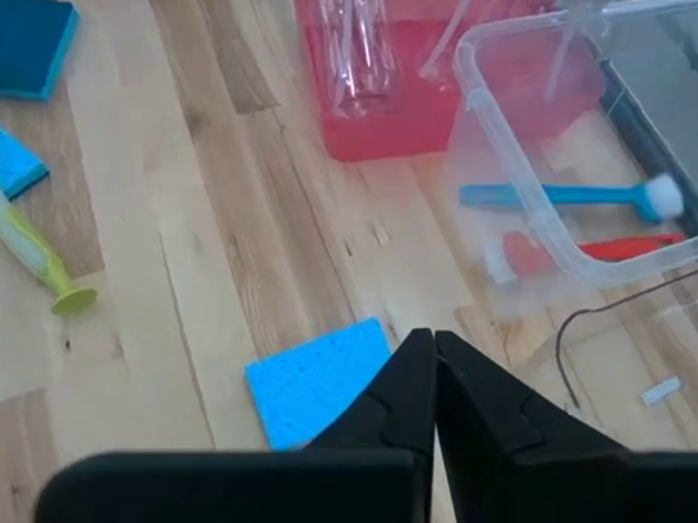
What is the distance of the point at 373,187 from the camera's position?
1.417 ft

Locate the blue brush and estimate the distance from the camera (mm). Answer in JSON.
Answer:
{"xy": [567, 195], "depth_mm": 422}

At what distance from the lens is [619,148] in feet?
1.54

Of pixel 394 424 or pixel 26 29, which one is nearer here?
pixel 394 424

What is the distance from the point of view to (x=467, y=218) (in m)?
0.41

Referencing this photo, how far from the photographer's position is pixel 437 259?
1.344 feet

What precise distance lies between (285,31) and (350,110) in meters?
0.15

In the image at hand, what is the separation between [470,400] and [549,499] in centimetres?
2.5

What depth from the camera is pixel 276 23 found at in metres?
0.50

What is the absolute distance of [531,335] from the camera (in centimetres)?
39.1

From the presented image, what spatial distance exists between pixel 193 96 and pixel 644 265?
391 millimetres

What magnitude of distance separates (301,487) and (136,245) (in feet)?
1.30

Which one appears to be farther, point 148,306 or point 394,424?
point 148,306

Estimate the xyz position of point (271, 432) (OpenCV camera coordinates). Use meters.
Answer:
(-0.052, 0.116, 0.339)

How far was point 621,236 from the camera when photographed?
435 mm

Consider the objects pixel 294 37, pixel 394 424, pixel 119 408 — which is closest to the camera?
pixel 394 424

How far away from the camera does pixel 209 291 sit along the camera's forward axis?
38.6cm

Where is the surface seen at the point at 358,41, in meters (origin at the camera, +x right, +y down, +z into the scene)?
(0.008, -0.182, 0.410)
